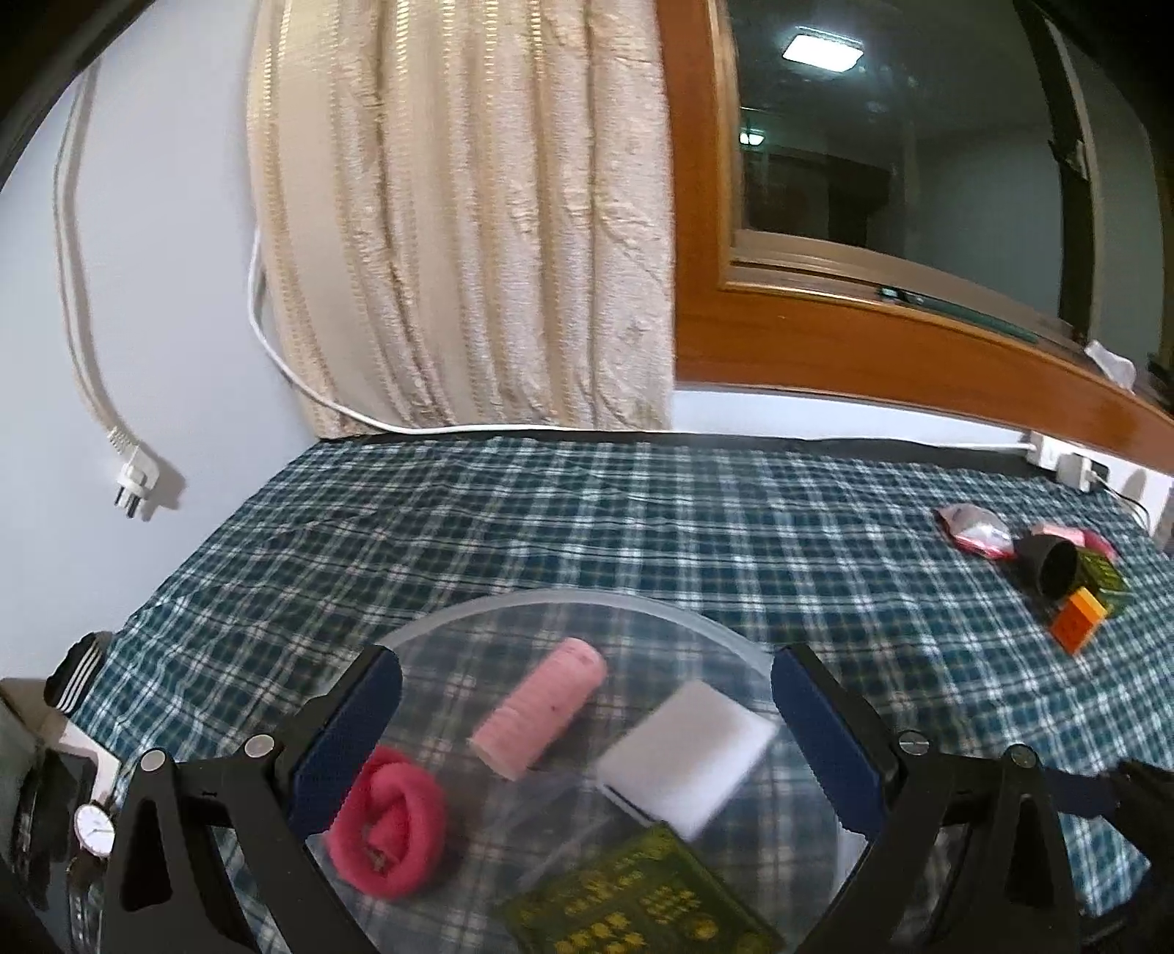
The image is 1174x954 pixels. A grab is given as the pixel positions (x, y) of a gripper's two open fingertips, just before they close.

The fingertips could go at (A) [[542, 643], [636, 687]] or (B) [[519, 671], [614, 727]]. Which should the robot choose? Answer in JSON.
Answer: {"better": "B", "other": "blocked"}

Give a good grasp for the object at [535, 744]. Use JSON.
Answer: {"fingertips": [[504, 693], [589, 744]]}

